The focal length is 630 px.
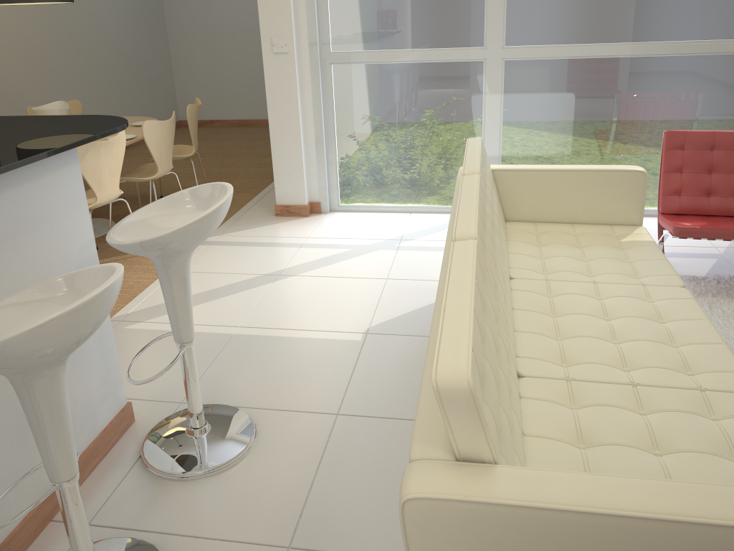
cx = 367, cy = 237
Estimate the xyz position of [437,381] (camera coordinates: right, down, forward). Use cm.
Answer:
(13, 27, 121)

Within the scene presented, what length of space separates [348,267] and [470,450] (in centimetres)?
292

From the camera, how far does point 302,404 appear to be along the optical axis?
2.72m

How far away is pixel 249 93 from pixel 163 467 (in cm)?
758

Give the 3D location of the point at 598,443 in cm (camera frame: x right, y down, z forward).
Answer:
(64, 56, 174)

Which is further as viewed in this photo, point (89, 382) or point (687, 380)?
point (89, 382)

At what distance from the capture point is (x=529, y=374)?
80.7 inches

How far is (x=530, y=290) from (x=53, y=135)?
1.92 meters

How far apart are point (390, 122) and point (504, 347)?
3318 mm

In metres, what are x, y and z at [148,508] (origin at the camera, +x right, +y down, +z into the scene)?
(-0.75, 0.93, 2.18)

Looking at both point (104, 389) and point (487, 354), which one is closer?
point (487, 354)

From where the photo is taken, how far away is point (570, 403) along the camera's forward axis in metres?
1.93

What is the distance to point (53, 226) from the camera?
2.14 meters

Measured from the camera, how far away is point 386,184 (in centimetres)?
514

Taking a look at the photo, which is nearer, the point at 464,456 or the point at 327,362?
the point at 464,456

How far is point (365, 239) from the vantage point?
460 centimetres

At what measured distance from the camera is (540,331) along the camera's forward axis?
7.65 feet

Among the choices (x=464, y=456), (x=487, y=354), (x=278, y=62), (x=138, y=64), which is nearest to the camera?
(x=464, y=456)

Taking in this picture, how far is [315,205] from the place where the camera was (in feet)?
17.1

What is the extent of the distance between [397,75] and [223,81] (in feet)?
16.8

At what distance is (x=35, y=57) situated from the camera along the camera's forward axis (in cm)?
649

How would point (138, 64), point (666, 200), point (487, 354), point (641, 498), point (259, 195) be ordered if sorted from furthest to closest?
point (138, 64) > point (259, 195) > point (666, 200) > point (487, 354) > point (641, 498)

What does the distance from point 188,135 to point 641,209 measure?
696cm
